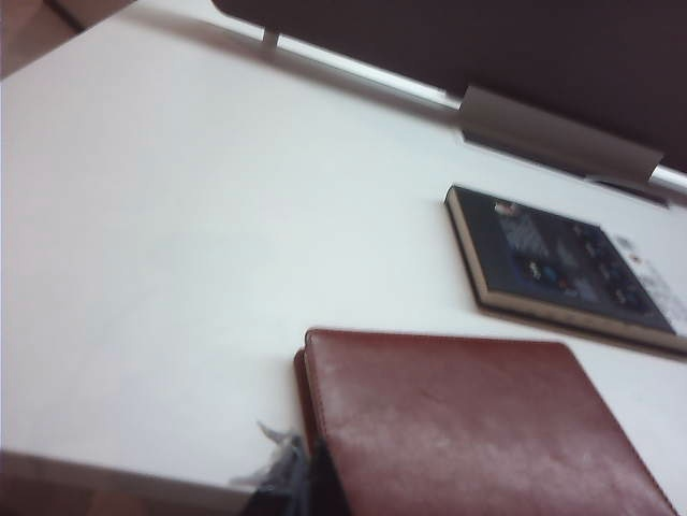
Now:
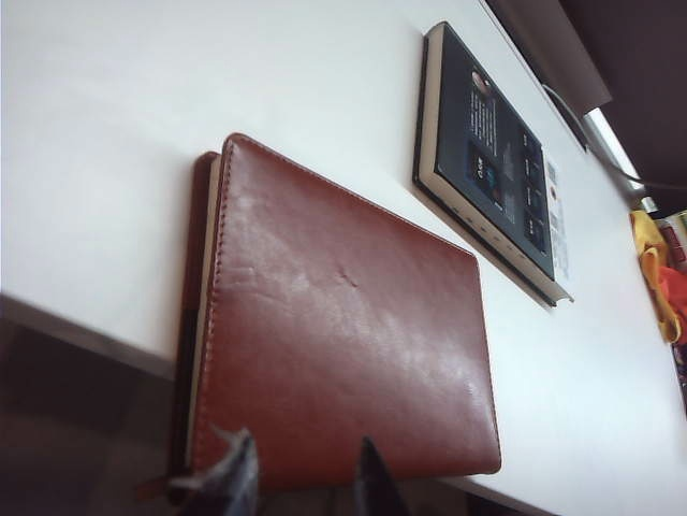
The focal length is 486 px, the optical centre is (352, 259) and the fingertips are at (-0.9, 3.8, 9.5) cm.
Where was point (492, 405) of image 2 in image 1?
[644, 471]
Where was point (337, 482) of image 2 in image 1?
out of view
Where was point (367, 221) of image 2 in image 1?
[436, 350]
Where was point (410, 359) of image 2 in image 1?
[524, 450]
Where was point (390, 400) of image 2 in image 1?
[517, 492]
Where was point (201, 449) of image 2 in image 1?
out of view
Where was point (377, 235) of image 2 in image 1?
[449, 358]
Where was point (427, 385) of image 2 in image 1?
[553, 469]
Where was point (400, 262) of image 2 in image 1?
[481, 371]
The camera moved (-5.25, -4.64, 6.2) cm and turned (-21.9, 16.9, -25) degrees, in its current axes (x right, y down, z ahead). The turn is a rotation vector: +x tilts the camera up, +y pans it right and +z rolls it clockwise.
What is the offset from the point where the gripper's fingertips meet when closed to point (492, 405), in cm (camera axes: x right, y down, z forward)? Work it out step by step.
In image 1: (644, 471)
Lens distortion: small
Without the rotation = (644, 471) rotated by (21.9, -16.9, 25) degrees = (402, 322)
Shift in x = 402 - 492 = -90 px
Pixels from centre = 402 - 352 = 50 px
Depth = (focal length * move right - pixels from centre * move ahead) / shift = (486 * (-5.25) - 50 * 6.2) / (-90) = (-2551.5 - 310) / (-90) = -2861.5 / (-90) = 31.8 cm
Right of the camera = (x - centre x) * depth / focal length = (492 - 352) * 31.8 / 486 = 9.2 cm
Down from the camera = (y - centre y) * depth / focal length = (405 - 259) * 31.8 / 486 = 9.6 cm
Offset = (right, down, depth) - fingertips = (9.2, 9.6, 31.8) - (-0.9, 3.8, 9.5) = (10.1, 5.8, 22.3) cm
Would the fingertips close on that exact spot? no
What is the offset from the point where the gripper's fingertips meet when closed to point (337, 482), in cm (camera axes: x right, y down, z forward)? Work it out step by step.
In image 1: out of view, so can't triangulate
Estimated depth ~ 21.0 cm
Right of the camera = (x - centre x) * depth / focal length = (337 - 352) * 21.0 / 486 = -0.6 cm
Down from the camera = (y - centre y) * depth / focal length = (482 - 259) * 21.0 / 486 = 9.6 cm
Offset = (right, down, depth) - fingertips = (-0.6, 9.6, 21.0) - (-0.9, 3.8, 9.5) = (0.3, 5.8, 11.5) cm
Would the fingertips close on that exact spot? no
